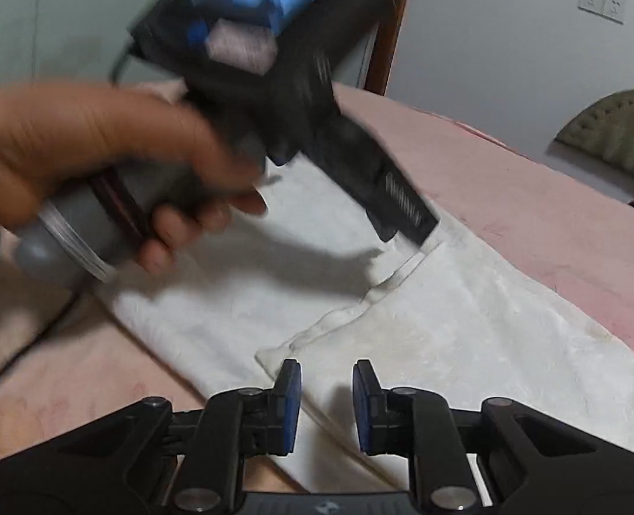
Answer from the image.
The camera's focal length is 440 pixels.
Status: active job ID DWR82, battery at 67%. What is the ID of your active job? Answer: DWR82
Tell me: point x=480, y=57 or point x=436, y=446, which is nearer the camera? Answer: Point x=436, y=446, by the look of it.
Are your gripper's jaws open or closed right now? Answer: My gripper's jaws are open, with a gap between them.
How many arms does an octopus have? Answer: An octopus has eight arms.
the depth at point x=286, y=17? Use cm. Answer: The depth is 14.8 centimeters.
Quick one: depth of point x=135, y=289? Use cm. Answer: I'd estimate 21.8 centimeters.
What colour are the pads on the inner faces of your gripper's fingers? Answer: Blue
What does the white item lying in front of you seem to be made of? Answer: Fabric
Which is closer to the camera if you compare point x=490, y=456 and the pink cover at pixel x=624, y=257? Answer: It looks like point x=490, y=456 is nearer.
